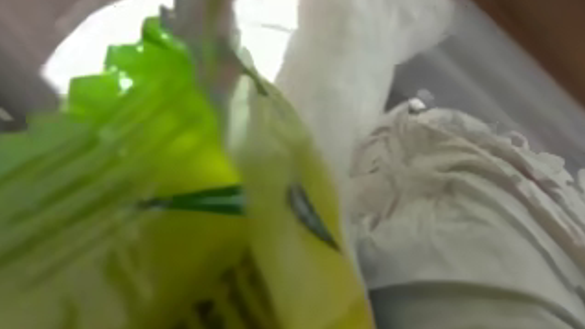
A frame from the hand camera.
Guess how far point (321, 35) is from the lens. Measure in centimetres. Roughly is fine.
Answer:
20 cm.
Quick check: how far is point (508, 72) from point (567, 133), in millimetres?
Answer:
~35 mm
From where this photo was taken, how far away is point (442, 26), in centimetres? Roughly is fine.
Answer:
Its depth is about 23 cm.
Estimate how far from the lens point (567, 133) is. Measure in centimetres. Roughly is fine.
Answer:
Estimated at 24 cm.
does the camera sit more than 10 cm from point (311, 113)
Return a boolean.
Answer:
true
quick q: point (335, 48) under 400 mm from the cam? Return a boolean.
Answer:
true
